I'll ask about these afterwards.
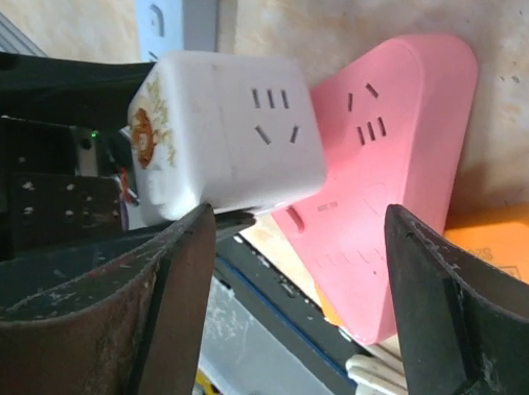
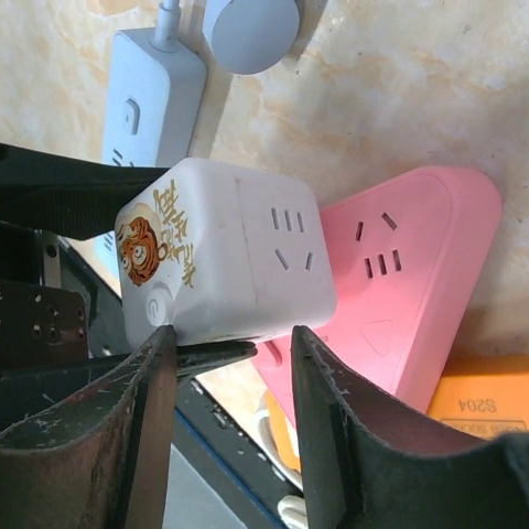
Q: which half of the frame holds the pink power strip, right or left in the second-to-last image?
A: right
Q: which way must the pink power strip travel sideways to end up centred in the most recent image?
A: left
